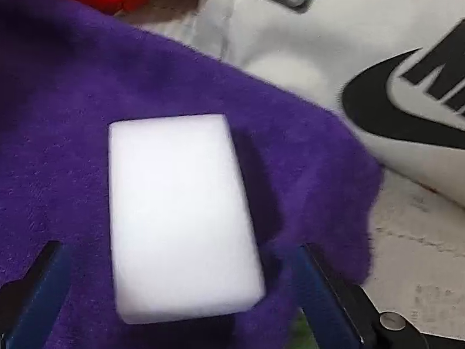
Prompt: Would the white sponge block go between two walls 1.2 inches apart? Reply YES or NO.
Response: NO

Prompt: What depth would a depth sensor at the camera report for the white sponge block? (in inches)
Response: 4.7 inches

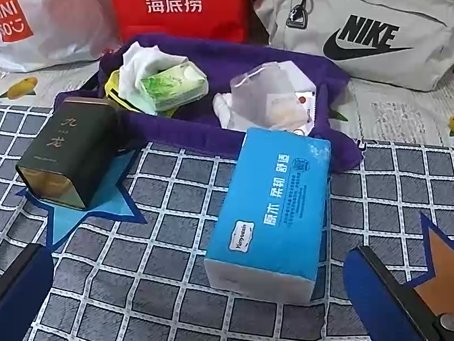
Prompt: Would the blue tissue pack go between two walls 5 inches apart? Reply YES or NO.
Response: YES

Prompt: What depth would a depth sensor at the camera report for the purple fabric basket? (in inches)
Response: 15.2 inches

